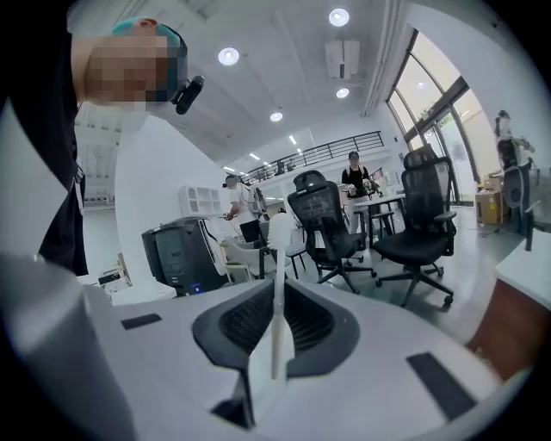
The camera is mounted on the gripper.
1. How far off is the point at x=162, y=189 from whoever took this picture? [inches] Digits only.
79
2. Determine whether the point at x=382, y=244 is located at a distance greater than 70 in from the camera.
no
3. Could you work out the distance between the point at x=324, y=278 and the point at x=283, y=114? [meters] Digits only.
6.74
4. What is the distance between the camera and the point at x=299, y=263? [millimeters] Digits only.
2076
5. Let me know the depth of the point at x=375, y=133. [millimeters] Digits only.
4198
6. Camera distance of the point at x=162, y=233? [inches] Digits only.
45
